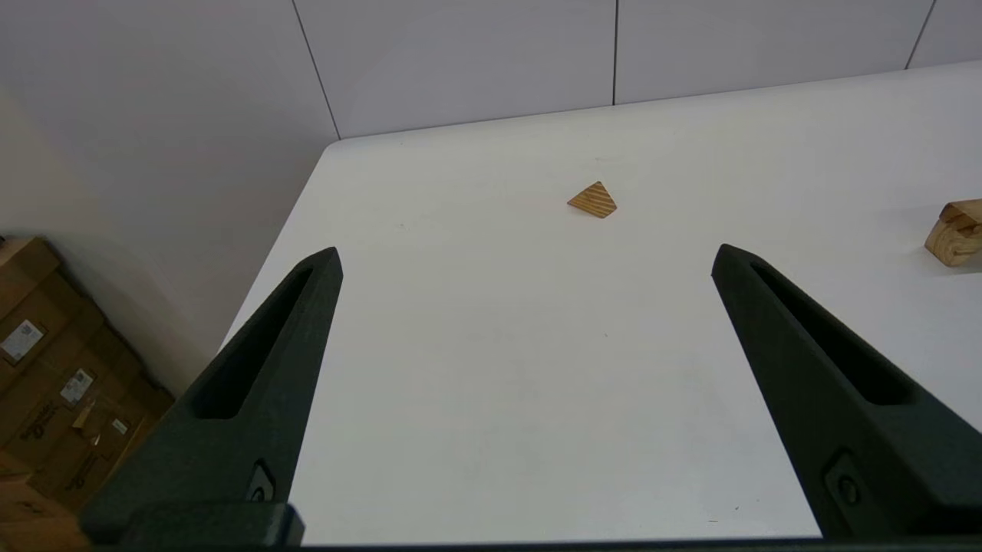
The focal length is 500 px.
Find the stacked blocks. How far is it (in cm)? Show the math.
Location: (953, 231)
Edge pixels: (953, 202), (953, 267)
Size in pixels = 267 - 202 = 65 px
Real size: about 5.1 cm
Distance from the camera = focal length * real size / size in pixels = 500 * 5.1 / 65 = 39.2 cm
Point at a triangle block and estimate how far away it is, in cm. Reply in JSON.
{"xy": [593, 200], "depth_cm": 52.0}
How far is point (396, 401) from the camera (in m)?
0.354
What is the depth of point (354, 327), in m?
0.417
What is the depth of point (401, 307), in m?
0.431
